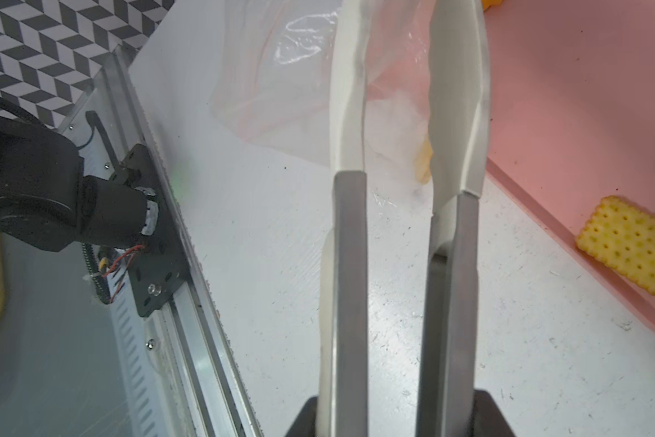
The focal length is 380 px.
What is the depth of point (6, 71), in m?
0.521
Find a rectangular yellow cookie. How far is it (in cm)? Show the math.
Location: (626, 237)
Edge pixels: (618, 273), (653, 217)
Size in pixels = sqrt((653 - 618)^2 + (273 - 217)^2) = 66 px
Actual size ≈ 3.2 cm
Depth = focal length * actual size / size in pixels = 380 * 3.2 / 66 = 18.4 cm
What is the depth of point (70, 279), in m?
0.441
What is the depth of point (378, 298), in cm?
26.1
